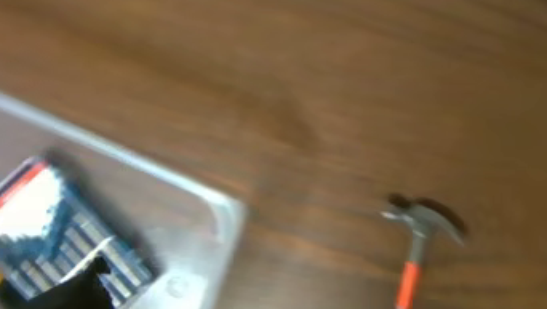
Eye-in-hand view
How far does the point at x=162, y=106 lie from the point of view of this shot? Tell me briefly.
About 16.9 inches.
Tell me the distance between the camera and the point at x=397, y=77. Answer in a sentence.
It's roughly 15.9 inches from the lens.
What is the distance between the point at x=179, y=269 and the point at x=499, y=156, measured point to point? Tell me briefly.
Straight line: 10.5 inches.
